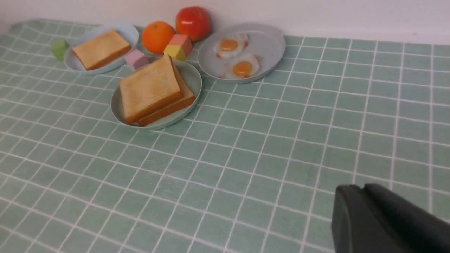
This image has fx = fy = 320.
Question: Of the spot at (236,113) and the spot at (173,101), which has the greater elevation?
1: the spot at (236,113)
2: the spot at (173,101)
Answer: 2

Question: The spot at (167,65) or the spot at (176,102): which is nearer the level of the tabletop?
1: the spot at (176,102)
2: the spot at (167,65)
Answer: 1

